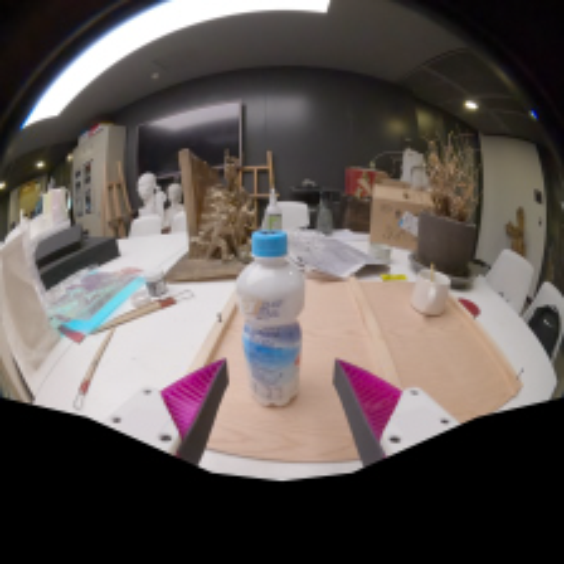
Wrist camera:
i need the depth for the counter at (x=429, y=353) Answer: 30.5 cm
Depth estimate for the bottle at (x=270, y=323), please. Answer: 19.0 cm
Hey, how wide's the bottle at (x=270, y=323)? Answer: 4.5 cm
